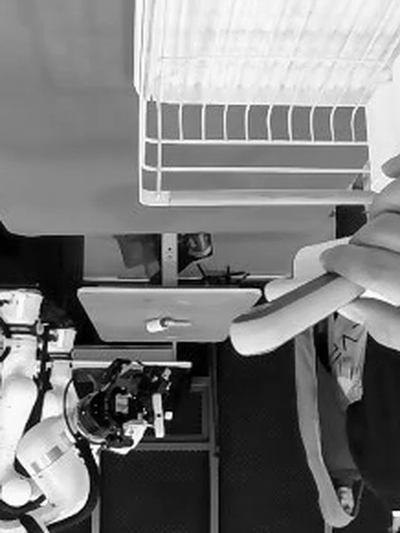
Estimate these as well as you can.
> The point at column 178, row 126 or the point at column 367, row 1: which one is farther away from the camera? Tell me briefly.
The point at column 178, row 126.
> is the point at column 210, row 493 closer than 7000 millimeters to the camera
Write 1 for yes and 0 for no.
1
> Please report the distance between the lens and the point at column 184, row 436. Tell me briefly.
Somewhere near 4775 millimeters.
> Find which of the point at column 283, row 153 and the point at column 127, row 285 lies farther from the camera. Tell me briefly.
I'd go with the point at column 127, row 285.
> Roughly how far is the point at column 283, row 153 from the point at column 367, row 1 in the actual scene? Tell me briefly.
Somewhere around 348 millimeters.
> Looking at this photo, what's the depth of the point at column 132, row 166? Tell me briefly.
Roughly 930 millimeters.
